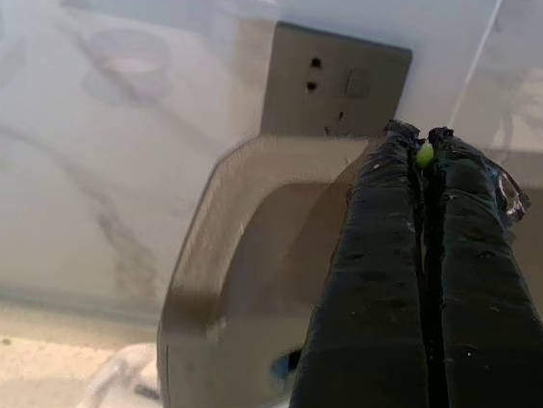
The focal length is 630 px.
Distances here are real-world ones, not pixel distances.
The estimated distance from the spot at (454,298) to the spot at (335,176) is 0.070 m.
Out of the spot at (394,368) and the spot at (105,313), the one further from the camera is the spot at (105,313).
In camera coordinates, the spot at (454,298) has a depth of 0.089 m.
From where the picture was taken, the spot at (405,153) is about 0.135 m away.
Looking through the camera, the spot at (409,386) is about 0.076 m away.
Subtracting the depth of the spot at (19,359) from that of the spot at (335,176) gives -0.437 m.
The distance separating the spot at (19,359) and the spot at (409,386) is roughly 0.580 m.
